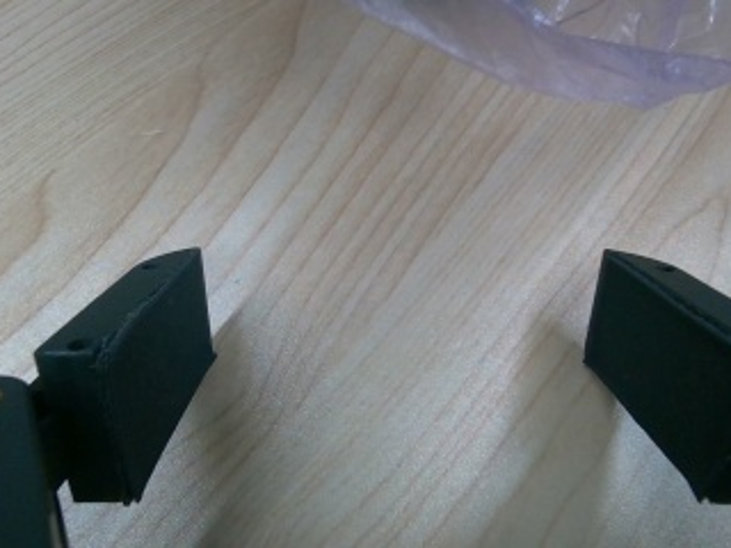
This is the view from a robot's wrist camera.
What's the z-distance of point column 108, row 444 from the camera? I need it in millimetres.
roughly 63 millimetres
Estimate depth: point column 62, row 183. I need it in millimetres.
roughly 120 millimetres
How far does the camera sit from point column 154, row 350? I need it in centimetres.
roughly 7.2 centimetres
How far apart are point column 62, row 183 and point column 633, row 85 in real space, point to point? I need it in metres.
roughly 0.149 metres
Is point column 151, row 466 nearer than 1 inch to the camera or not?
nope
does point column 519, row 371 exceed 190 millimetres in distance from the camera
nope
